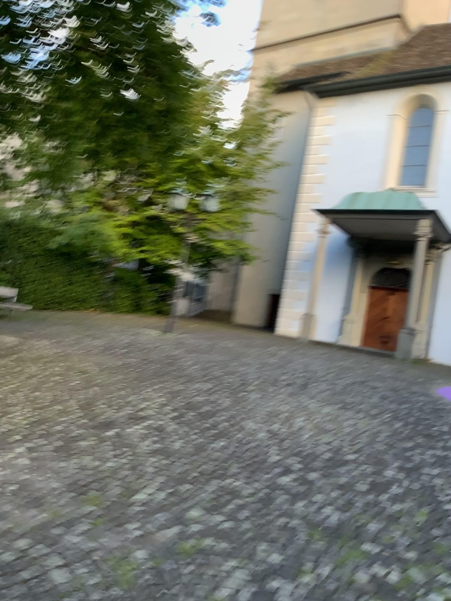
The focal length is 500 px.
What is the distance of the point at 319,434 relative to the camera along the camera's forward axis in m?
4.90

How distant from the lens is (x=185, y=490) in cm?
321

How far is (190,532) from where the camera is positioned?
266 cm

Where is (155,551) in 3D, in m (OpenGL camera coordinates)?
(-0.34, -1.26, -2.44)

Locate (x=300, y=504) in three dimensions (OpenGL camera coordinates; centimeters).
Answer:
(48, -134, -316)

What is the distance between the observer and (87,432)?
4.21 metres

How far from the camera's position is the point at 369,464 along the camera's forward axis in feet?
13.4

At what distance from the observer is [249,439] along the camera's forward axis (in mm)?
4531

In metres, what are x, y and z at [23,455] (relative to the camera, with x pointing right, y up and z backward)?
(-1.44, -1.15, -3.56)

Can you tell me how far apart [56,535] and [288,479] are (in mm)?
1716

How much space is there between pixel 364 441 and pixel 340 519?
6.19ft

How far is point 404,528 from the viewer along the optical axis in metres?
2.97

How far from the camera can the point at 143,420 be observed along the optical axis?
4.76 m

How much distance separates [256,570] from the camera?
238 centimetres
